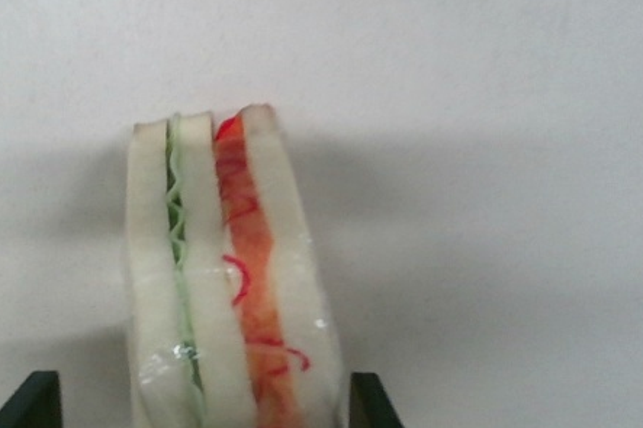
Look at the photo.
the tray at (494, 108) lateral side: right
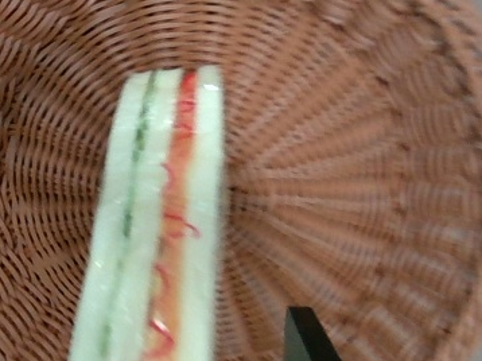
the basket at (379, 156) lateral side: right
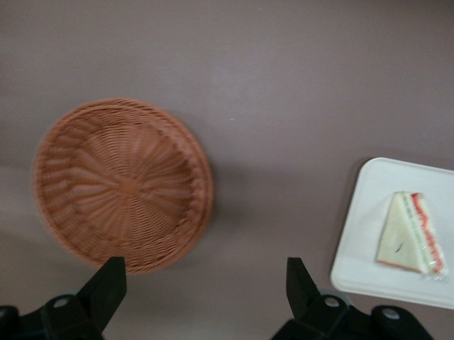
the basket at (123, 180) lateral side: left
